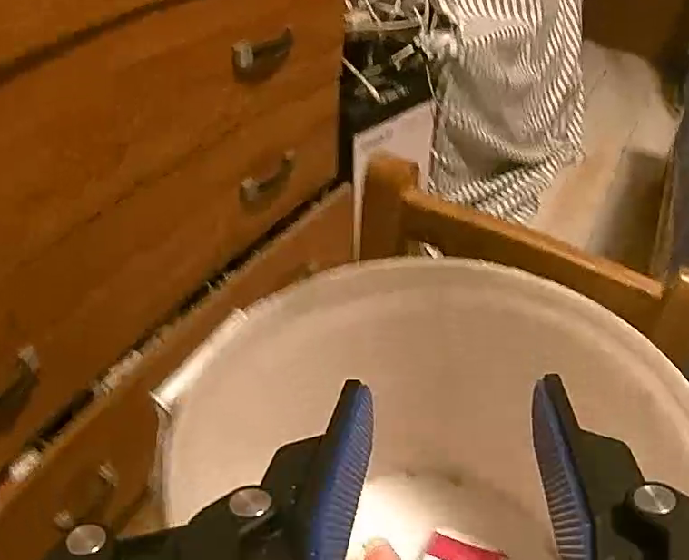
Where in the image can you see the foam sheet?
Not in frame.
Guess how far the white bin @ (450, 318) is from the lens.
0.298 m.
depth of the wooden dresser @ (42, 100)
0.396 m.
